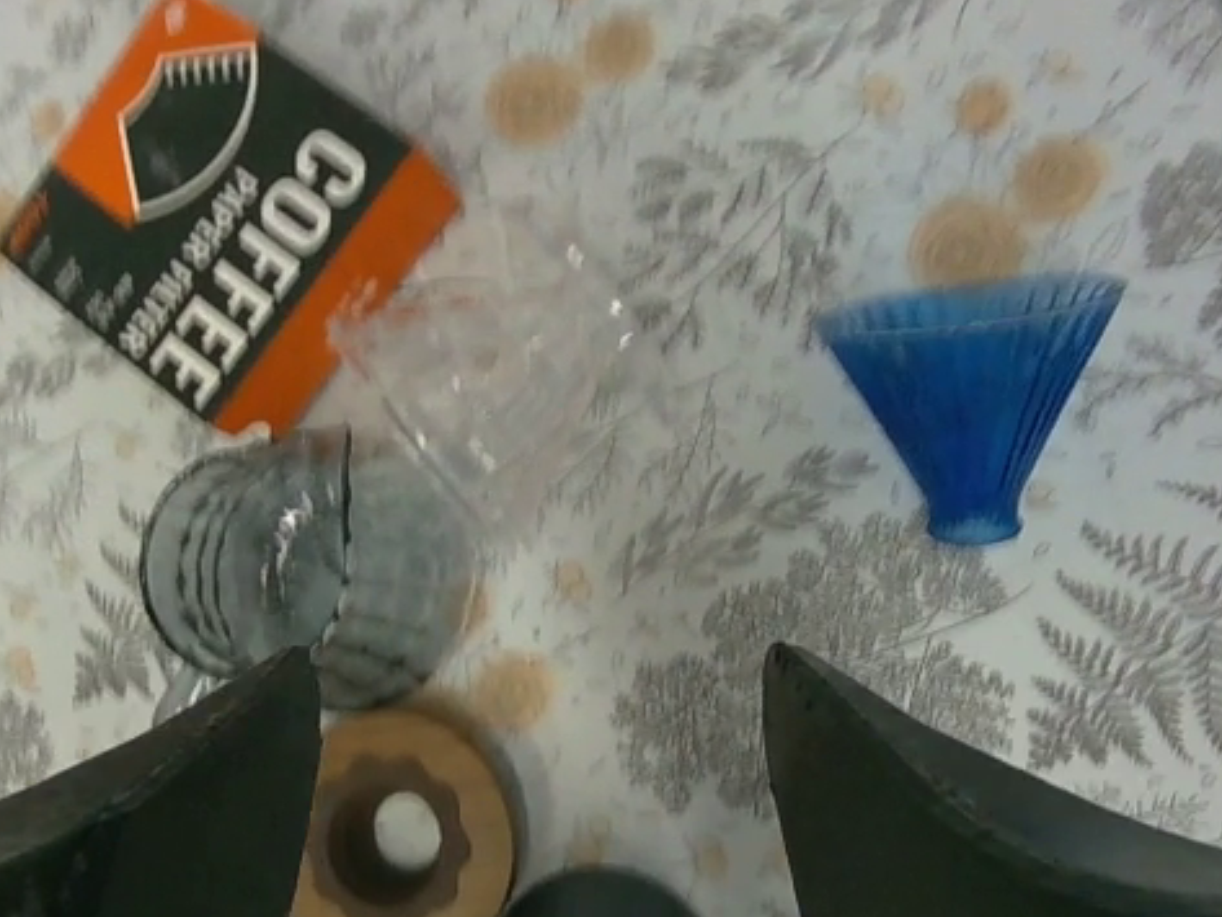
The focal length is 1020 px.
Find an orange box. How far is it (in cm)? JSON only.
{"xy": [223, 207], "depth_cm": 37.8}
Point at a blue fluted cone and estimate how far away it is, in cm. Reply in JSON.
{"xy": [964, 375], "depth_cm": 31.7}
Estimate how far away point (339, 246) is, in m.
0.370
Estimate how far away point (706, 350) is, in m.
0.394
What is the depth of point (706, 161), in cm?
39.9
